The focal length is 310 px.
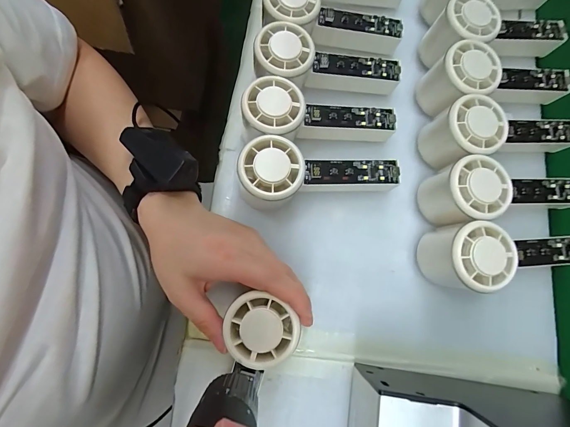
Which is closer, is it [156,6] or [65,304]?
[65,304]

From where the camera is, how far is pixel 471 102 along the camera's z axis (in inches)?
10.82

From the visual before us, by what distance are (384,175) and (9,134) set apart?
290mm

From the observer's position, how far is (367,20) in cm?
32.8

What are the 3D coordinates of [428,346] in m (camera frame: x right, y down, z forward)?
(0.131, 0.122, 0.283)

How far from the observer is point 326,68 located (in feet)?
1.001

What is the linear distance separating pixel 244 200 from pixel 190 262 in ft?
0.314

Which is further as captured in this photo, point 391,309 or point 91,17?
point 91,17

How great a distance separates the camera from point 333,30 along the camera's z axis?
12.76 inches

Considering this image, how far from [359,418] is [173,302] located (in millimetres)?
183

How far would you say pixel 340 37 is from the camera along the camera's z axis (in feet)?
1.091

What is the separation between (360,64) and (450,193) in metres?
0.157

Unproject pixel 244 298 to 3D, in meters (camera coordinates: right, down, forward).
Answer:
(-0.030, 0.063, 0.230)

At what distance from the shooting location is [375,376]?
0.273 m

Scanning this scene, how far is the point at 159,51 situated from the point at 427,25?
38.2 cm

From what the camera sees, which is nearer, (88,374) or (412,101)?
(88,374)

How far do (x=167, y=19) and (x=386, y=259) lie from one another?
1.445ft

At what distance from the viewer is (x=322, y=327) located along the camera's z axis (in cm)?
28.4

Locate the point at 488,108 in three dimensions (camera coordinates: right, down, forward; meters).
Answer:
(0.182, -0.094, 0.276)

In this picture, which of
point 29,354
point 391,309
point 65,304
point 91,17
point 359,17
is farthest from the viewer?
point 91,17

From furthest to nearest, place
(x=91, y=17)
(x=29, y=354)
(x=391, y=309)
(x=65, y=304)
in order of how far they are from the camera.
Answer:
1. (x=91, y=17)
2. (x=391, y=309)
3. (x=65, y=304)
4. (x=29, y=354)

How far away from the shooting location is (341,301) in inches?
11.40

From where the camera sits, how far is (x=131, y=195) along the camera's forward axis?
27.1cm
